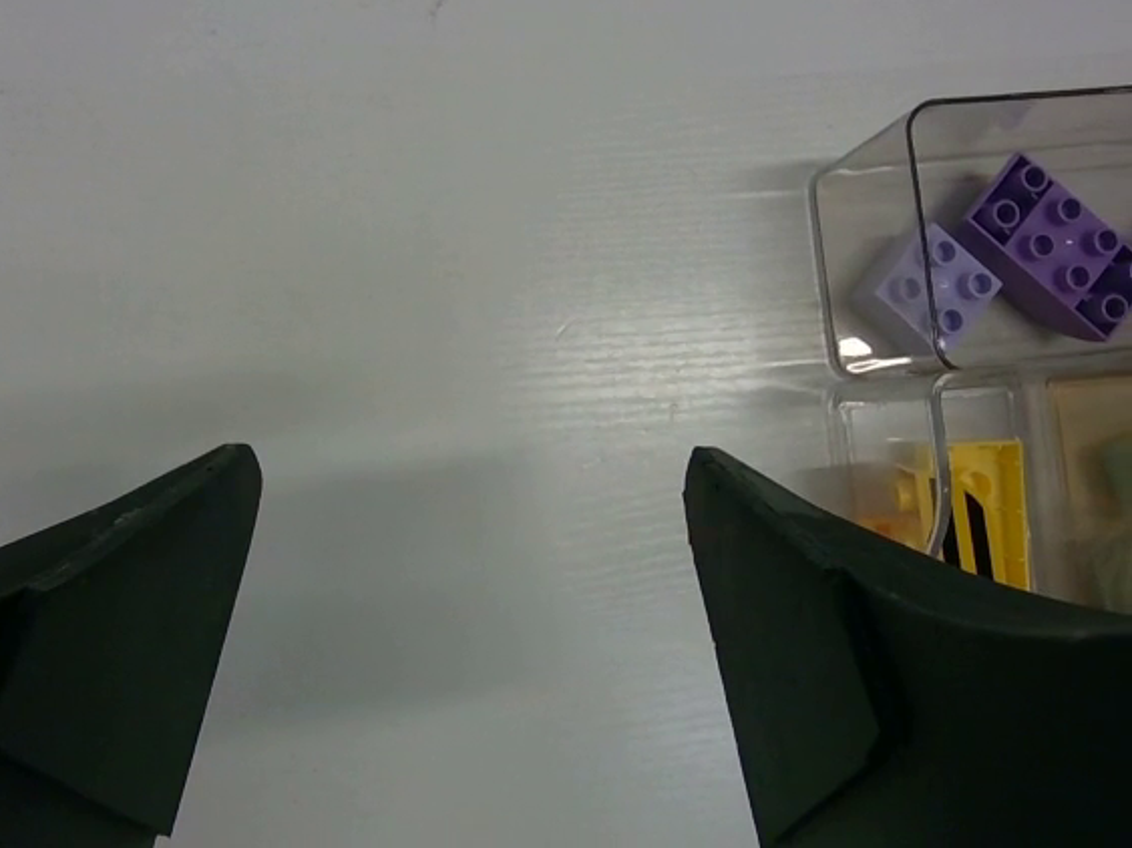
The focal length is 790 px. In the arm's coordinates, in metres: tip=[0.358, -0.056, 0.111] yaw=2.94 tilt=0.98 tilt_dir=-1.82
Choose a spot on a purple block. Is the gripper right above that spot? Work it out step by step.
Purple block: at (1062, 264)
Spot straight below the gripper: (460, 456)
Offset right in the picture: about 0.200 m
Offset up in the picture: about 0.062 m
Picture right, in the arm's axes = (cos(yaw), sin(yaw)) = (cos(2.94), sin(2.94)) = (-0.980, 0.200)
Picture up, in the arm's axes = (-sin(yaw), cos(yaw)) = (-0.200, -0.980)
Move = offset right * picture right + offset up * picture up = 0.200 * (-0.980, 0.200) + 0.062 * (-0.200, -0.980) = (-0.208, -0.021) m
New position = tip + move = (0.358, -0.056) + (-0.208, -0.021) = (0.150, -0.077) m
Length of the move = sqrt((-0.208)^2 + (-0.021)^2) = 0.209 m
Lined up (within 0.02 m)? 0.209 >= 0.02, so no
